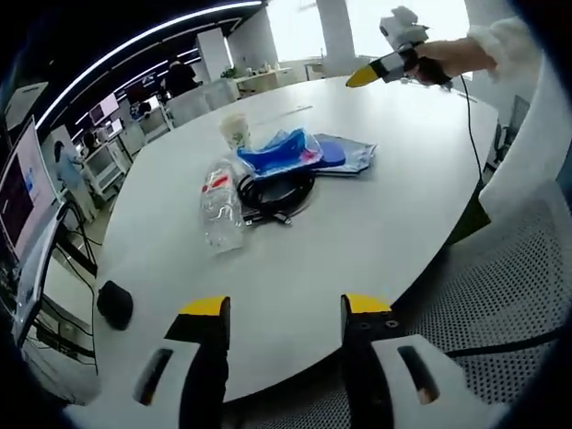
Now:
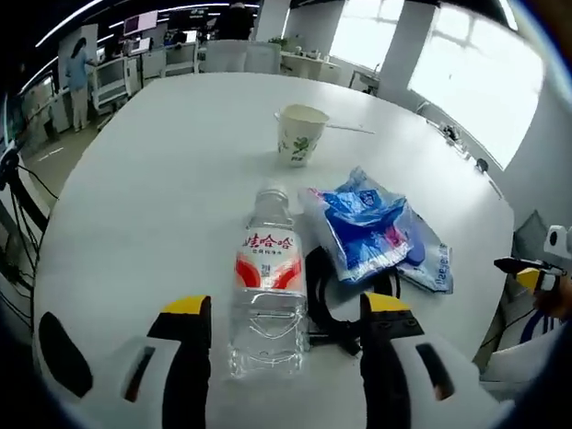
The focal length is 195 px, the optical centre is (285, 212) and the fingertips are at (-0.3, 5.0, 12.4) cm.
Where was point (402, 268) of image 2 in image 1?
[319, 168]
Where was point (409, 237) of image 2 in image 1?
[320, 149]
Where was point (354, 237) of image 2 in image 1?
[266, 161]
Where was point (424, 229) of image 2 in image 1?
[343, 143]
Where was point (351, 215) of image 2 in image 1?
[256, 150]
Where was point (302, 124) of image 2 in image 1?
[231, 125]
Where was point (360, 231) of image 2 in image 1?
[269, 157]
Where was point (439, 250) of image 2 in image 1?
[363, 150]
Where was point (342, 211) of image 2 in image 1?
[248, 150]
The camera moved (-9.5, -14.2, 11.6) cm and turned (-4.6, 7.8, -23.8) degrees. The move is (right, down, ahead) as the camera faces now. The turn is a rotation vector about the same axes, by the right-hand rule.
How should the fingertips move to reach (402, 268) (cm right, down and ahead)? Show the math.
In image 1: (319, 168)
Lens distortion: too large to triangulate
Estimated depth ≈ 19.3 cm
Right of the camera ≈ 13.9 cm
Down from the camera ≈ 6.7 cm
From the fingertips = (right, down, depth) - fingertips = (13.9, 6.7, 19.3) - (-0.3, 5.0, 12.4) = (14.2, 1.7, 6.9) cm
Would closing now pinch that exact spot? no
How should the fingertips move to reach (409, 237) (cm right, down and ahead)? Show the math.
In image 1: (320, 149)
Lens distortion: too large to triangulate
Estimated depth ≈ 20.7 cm
Right of the camera ≈ 15.5 cm
Down from the camera ≈ 3.1 cm
From the fingertips = (right, down, depth) - fingertips = (15.5, 3.1, 20.7) - (-0.3, 5.0, 12.4) = (15.8, -1.9, 8.3) cm
Would closing now pinch that exact spot? no
